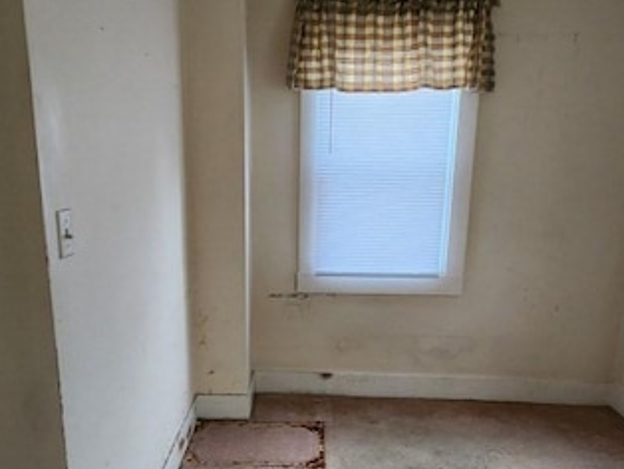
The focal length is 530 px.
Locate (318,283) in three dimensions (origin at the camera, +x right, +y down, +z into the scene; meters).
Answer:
(0.03, 0.28, 2.92)

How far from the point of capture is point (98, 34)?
56.3 inches

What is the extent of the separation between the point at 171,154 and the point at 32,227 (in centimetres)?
112

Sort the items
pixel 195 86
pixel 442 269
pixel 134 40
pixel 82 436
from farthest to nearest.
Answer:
pixel 442 269
pixel 195 86
pixel 134 40
pixel 82 436

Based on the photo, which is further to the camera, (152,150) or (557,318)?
(557,318)

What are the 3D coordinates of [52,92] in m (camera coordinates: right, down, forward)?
(-0.59, -0.32, 1.18)

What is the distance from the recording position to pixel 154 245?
1.97 metres

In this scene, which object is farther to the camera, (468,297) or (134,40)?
(468,297)

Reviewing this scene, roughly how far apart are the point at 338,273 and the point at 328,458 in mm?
966

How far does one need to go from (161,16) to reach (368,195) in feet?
4.39

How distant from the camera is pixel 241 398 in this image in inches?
108

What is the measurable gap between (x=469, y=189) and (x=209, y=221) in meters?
1.36

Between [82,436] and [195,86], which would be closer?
[82,436]

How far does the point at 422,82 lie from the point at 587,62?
85cm

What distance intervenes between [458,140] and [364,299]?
3.23 ft

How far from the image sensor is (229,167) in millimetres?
2511

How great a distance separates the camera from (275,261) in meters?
2.91

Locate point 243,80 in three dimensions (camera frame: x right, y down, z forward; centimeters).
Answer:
(-32, -71, 245)

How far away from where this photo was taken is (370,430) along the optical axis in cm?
270

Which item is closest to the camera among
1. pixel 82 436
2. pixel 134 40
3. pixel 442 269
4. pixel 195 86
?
pixel 82 436

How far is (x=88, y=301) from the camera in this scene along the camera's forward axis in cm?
137

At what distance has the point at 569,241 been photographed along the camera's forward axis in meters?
2.88

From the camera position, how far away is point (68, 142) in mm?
1258
